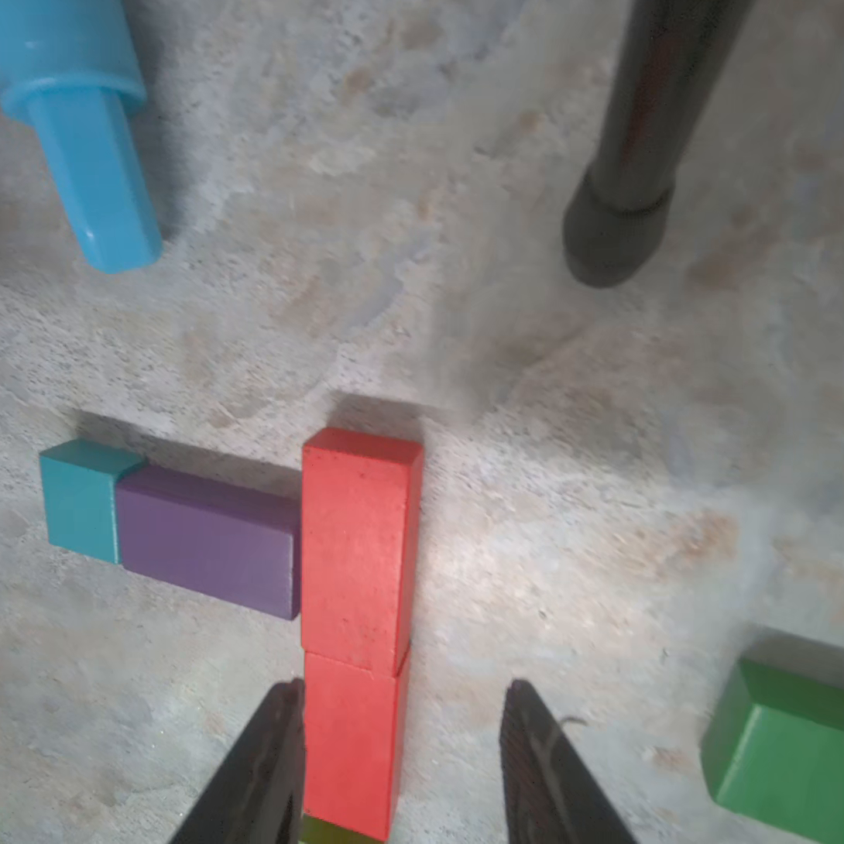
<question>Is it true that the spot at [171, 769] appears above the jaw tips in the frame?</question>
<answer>no</answer>
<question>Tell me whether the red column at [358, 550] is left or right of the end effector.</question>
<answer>left</answer>
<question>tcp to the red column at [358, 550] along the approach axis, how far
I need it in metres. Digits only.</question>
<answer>0.045</answer>
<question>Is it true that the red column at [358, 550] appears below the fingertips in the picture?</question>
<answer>no</answer>
